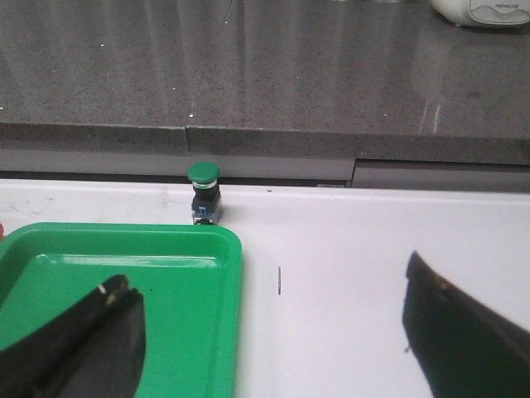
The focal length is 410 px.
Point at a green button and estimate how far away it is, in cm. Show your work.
Pixel: (203, 172)
Edges: (188, 172), (219, 172)
Size in pixels = 219 - 188 = 31 px
Real size: about 3.7 cm
Depth = focal length * real size / size in pixels = 410 * 3.7 / 31 = 48.9 cm
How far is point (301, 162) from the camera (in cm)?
56.5
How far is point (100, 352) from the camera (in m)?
0.093
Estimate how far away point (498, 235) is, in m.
0.513
